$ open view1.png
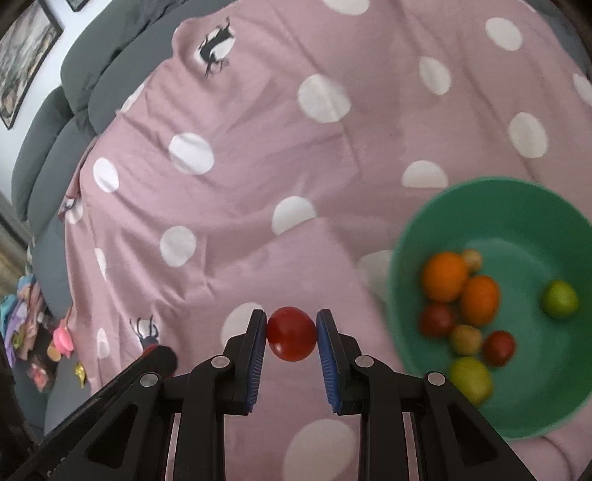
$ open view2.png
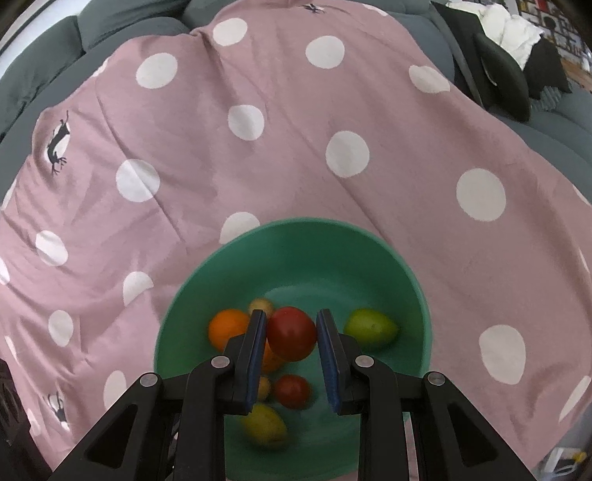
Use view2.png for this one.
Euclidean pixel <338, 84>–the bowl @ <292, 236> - 26.1 centimetres.
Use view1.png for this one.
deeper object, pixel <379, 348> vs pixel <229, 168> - Pixel <229, 168>.
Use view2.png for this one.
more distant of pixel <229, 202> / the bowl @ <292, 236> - Pixel <229, 202>.
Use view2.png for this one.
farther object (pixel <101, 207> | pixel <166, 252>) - Pixel <166, 252>.
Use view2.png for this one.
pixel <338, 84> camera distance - 30.9 centimetres.
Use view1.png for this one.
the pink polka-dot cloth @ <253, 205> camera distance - 36.4 centimetres.
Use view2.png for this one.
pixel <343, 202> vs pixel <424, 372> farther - Pixel <343, 202>.
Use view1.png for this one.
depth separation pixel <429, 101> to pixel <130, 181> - 4.5 centimetres.
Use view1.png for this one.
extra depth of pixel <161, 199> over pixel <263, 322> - 24.2 centimetres.
